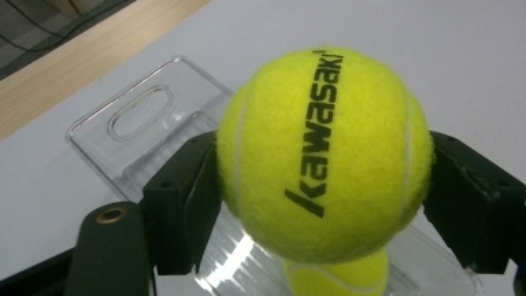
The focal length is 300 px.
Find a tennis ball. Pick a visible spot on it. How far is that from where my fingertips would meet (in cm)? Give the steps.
Where the fingertips would meet: pixel (315, 151), depth ≈ 11.4 cm
Tennis ball: pixel (323, 141), depth ≈ 5.8 cm
Ahead = object depth − fingertip depth = 5.8 − 11.4 = -5.6 cm
Right of the fingertips ≈ -0.3 cm
Down from the fingertips ≈ -0.5 cm
Distance = √(ahead² + right² + down²) = √((-5.6)² + (-0.3)² + (-0.5)²) = 5.6 cm
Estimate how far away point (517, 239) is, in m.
0.07
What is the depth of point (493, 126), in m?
0.30
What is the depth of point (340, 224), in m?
0.06
